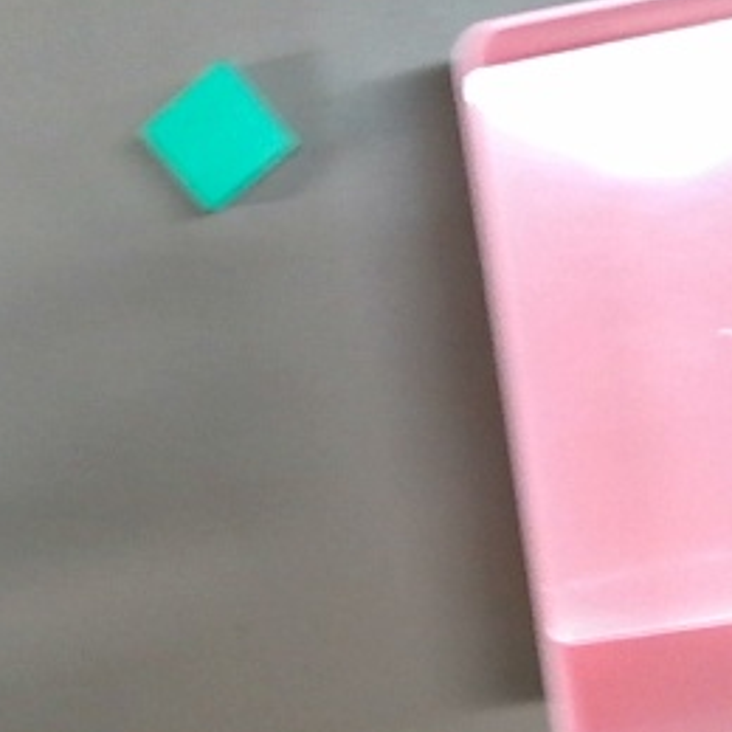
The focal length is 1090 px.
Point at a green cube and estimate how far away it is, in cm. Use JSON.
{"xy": [218, 133], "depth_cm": 48.1}
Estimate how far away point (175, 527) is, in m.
0.579
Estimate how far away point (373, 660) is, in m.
0.585
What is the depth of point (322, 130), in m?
0.523
